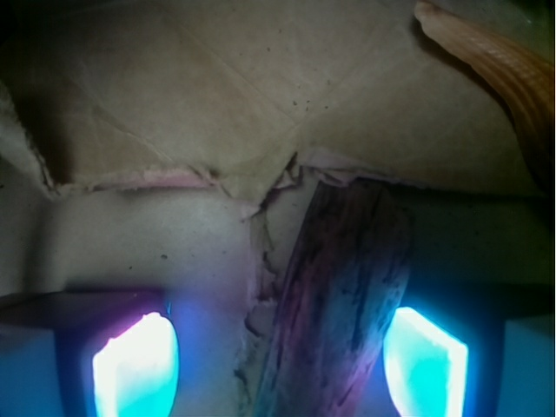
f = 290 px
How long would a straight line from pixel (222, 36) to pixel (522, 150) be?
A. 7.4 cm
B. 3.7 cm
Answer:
A.
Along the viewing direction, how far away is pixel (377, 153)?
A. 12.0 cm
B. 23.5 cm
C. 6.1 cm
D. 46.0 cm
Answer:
C.
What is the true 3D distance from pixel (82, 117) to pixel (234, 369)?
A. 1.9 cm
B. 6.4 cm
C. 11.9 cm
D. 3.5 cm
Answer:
B.
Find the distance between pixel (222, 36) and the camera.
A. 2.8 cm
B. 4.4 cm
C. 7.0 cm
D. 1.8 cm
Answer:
C.
